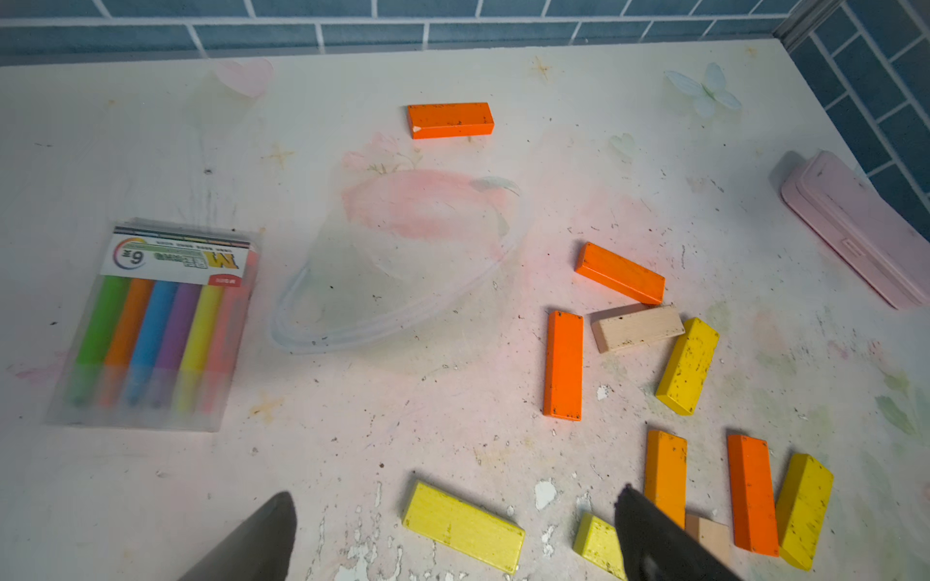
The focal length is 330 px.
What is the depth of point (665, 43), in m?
0.466
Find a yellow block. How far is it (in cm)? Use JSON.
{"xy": [441, 517], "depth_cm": 23.8}
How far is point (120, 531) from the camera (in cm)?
21.6
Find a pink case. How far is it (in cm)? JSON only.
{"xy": [828, 196], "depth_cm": 38.7}
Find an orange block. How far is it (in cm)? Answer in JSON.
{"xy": [605, 267], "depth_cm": 32.0}
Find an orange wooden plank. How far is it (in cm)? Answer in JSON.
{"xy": [751, 470], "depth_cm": 29.2}
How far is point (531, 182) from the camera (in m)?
0.353
